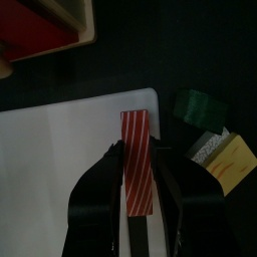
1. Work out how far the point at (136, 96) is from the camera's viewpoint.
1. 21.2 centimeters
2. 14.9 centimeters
2.
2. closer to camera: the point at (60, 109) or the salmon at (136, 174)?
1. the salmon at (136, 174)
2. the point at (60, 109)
1.
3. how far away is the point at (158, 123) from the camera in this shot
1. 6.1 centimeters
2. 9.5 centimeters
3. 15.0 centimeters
3.
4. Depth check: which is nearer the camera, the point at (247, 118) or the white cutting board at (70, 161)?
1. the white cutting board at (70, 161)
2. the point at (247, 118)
2.
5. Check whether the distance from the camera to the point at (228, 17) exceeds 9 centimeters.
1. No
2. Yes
2.
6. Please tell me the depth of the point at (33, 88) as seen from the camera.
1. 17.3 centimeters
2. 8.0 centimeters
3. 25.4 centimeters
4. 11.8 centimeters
1.
